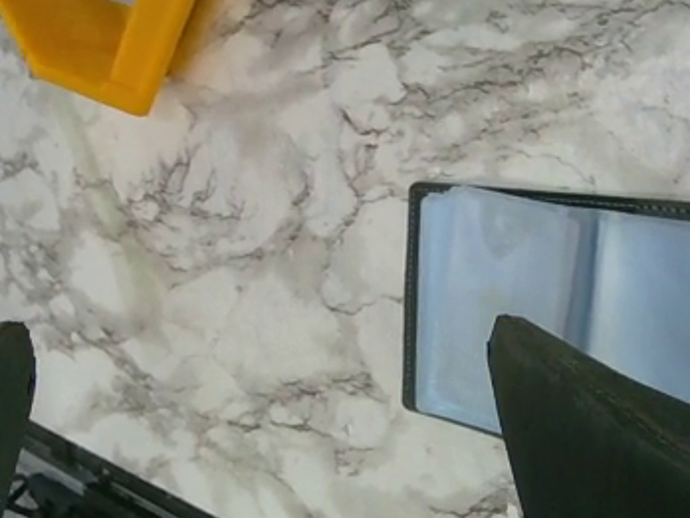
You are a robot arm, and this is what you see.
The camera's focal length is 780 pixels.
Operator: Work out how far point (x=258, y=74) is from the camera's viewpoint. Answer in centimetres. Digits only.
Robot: 41.2
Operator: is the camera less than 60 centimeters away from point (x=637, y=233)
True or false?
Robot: true
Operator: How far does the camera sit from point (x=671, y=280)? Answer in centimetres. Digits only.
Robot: 26.5
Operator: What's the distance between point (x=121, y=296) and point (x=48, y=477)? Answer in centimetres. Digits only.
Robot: 22.0
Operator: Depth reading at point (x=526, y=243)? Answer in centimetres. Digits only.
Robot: 30.4
